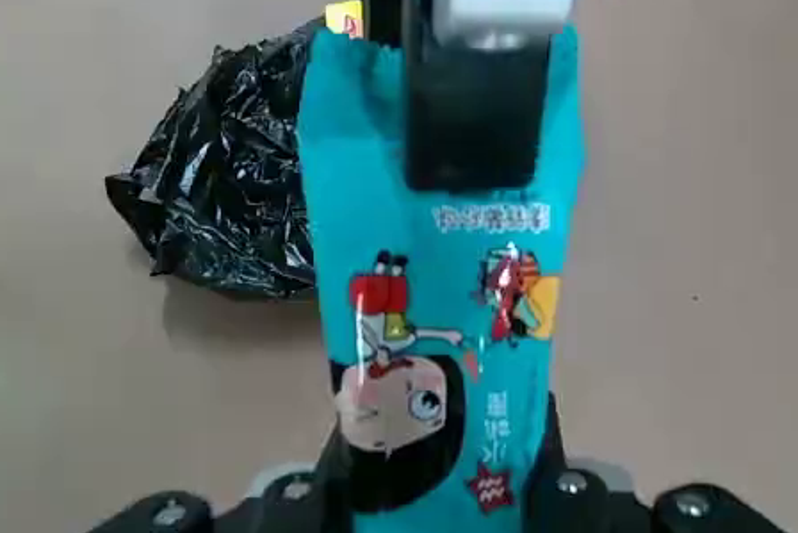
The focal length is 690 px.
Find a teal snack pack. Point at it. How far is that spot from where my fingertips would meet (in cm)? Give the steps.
Where the fingertips would meet: pixel (456, 421), depth ≈ 15.6 cm
Teal snack pack: pixel (439, 284), depth ≈ 10.4 cm
Ahead = object depth - fingertip depth = 10.4 - 15.6 = -5.2 cm
Right of the fingertips ≈ 0.0 cm
Down from the fingertips ≈ -3.9 cm
Total distance = sqrt(ahead^2 + right^2 + down^2) = sqrt((-5.2)^2 + 0.0^2 + (-3.9)^2) = 6.5 cm
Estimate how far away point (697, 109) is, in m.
0.685
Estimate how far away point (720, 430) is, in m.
0.535
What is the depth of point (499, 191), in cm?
10.3
